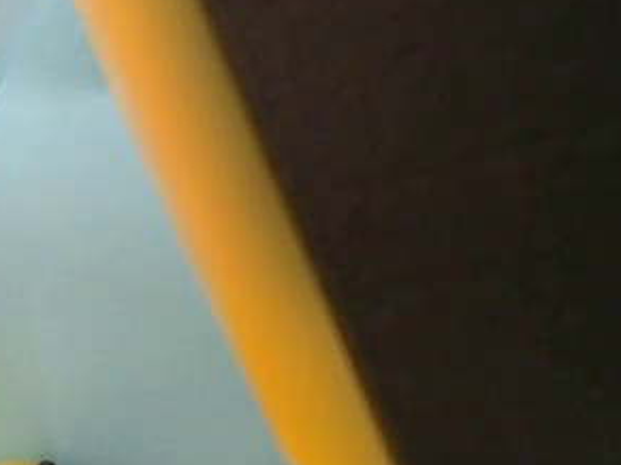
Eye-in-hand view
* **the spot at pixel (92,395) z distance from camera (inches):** 3.6
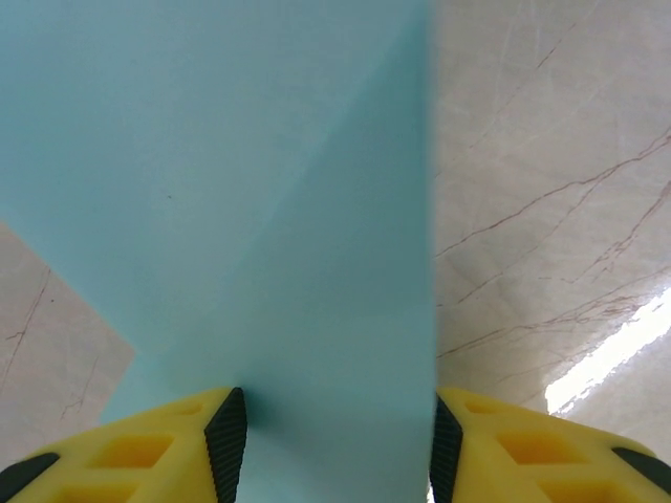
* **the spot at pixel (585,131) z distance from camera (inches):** 3.4
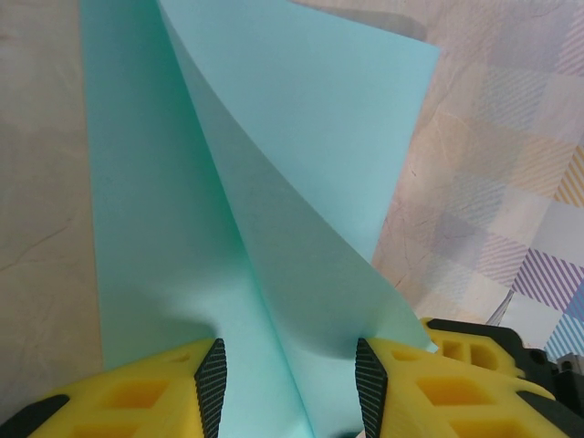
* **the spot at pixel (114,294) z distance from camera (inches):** 2.6
